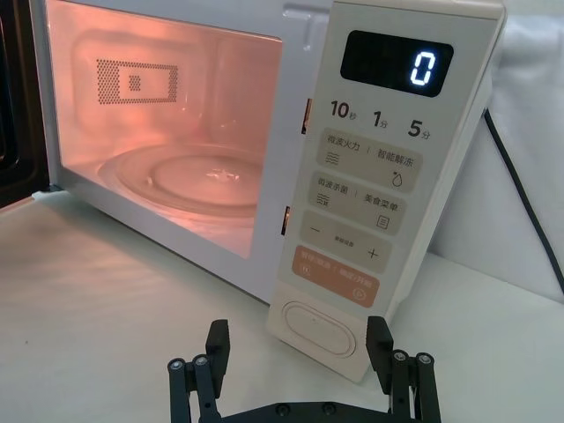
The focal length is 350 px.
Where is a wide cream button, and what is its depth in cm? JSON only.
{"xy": [319, 329], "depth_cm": 24.6}
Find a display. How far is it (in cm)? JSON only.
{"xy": [397, 64], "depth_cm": 17.2}
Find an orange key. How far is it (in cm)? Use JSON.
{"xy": [335, 272], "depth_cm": 22.5}
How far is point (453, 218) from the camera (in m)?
0.47
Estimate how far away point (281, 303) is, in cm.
25.7
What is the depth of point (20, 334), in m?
0.25
